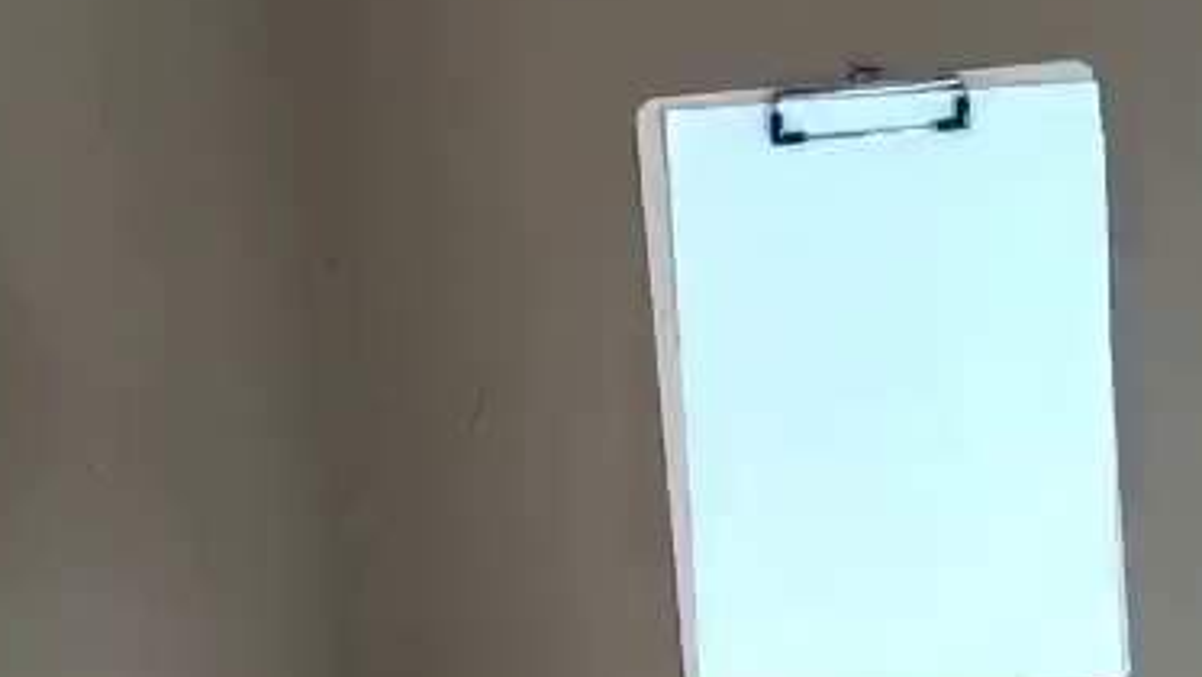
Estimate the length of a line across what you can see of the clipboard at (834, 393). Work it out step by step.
Physical size ≈ 22.3 cm
Edge pixels: (663, 408), (1112, 370)
Size in pixels = √((1112 - 663)² + (408 - 370)²) = 451 px
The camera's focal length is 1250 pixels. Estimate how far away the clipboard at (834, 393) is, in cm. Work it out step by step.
Distance from the camera = focal length × physical size / size in pixels = 1250 × 22.3 / 451 = 61.8 cm
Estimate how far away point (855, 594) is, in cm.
62.1
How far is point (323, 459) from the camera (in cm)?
61.7
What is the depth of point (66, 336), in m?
0.61
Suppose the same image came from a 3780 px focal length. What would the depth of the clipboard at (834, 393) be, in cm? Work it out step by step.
Distance from the camera = focal length × physical size / size in pixels = 3780 × 22.3 / 451 = 186.9 cm
